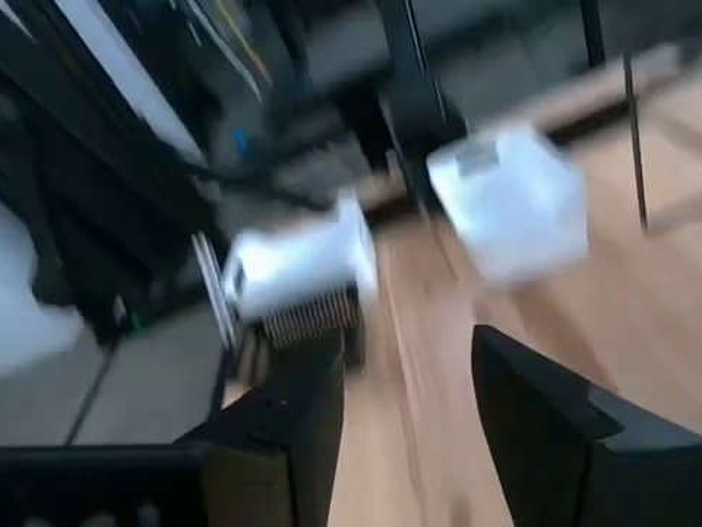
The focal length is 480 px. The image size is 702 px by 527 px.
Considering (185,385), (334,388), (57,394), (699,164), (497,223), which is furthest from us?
(57,394)

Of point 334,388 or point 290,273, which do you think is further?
point 290,273

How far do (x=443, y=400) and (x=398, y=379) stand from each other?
6.0 centimetres

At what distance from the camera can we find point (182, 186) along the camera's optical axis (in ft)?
2.242

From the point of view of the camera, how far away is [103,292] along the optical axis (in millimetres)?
797

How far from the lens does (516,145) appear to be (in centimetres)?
62.7

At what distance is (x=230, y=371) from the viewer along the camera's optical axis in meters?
0.622

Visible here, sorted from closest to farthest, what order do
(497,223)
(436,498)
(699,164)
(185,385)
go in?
(436,498)
(497,223)
(699,164)
(185,385)

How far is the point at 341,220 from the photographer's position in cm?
69.6

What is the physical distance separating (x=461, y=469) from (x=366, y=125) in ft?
2.719

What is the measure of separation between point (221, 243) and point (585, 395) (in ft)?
2.380

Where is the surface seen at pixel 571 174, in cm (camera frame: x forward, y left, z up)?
(49.7, -23.5, 9.4)

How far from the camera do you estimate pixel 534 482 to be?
74 mm

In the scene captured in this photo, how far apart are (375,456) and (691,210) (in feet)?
1.393

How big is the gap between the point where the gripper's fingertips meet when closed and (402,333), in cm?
44.9

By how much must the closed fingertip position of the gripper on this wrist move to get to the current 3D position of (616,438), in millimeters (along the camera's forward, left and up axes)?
(-51, -19, -3)

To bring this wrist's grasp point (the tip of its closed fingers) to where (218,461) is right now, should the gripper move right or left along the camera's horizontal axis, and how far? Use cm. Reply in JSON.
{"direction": "left", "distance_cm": 2.5}

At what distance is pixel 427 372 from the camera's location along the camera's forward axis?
0.488 m

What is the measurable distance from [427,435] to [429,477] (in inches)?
1.62

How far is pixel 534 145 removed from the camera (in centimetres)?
59.4

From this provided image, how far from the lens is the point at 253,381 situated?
597 millimetres

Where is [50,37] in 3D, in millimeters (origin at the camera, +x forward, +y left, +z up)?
(581, 362, 272)

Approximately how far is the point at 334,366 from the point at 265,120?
1198 mm

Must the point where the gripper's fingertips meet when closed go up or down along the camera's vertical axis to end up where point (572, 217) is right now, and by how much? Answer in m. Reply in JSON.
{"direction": "up", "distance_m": 0.067}

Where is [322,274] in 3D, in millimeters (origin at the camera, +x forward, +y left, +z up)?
(605, 35, -14)

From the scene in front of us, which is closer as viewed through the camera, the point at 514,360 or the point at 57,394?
the point at 514,360

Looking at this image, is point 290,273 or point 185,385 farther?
point 185,385
